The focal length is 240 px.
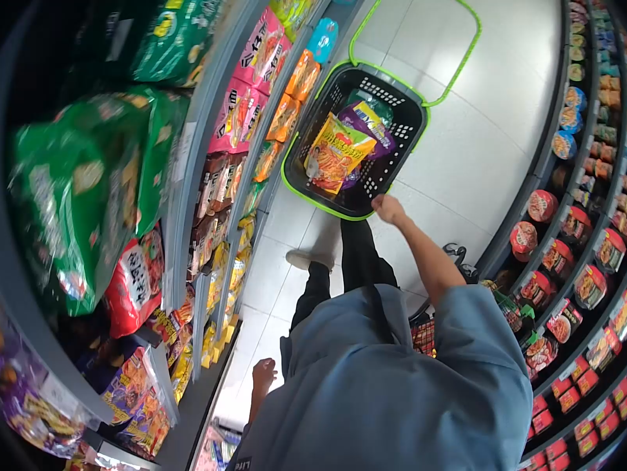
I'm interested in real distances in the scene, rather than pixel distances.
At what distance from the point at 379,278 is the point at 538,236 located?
1272 mm

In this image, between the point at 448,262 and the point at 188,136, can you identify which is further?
the point at 448,262

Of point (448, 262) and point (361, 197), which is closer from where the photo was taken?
point (448, 262)

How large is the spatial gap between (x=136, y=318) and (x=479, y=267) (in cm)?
169.0

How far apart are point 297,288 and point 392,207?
3.497 feet

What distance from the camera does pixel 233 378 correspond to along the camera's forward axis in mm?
2129

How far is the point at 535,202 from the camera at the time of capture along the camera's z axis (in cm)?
97.1

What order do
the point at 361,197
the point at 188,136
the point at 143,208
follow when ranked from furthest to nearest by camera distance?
the point at 361,197
the point at 188,136
the point at 143,208

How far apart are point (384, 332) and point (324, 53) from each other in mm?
972

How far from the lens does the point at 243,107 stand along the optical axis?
0.487m

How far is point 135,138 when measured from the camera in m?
0.182

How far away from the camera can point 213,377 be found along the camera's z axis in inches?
47.57

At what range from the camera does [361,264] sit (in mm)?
642

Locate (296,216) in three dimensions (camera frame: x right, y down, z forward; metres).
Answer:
(-0.095, -0.107, 1.325)

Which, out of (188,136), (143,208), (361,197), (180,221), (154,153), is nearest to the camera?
(154,153)

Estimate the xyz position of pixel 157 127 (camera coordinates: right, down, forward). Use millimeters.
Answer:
(-182, -123, 215)

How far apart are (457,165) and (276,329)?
1690 millimetres

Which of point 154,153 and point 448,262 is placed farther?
point 448,262

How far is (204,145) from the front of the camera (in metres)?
0.350

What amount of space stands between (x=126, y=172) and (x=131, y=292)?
0.261 metres

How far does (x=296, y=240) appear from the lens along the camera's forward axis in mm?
1396

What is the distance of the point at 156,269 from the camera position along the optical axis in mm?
399

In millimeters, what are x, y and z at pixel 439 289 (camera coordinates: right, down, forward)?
(231, 99, 390)
